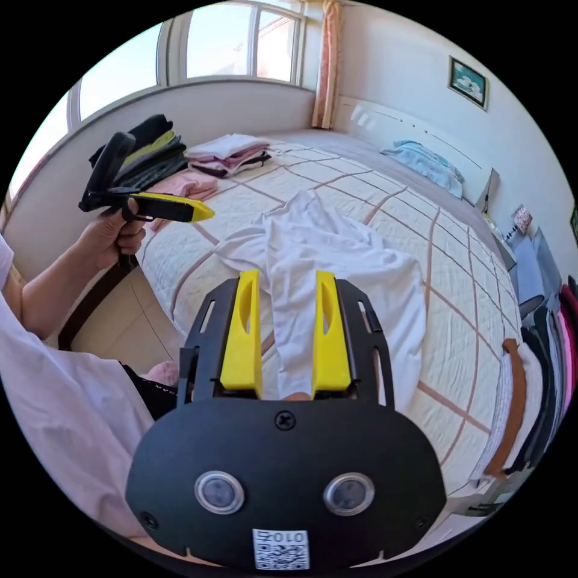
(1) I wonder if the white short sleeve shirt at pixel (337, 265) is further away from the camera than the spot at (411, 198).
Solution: No
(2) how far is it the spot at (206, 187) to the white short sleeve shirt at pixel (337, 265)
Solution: 401 millimetres
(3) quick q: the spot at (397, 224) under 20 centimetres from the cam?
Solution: No
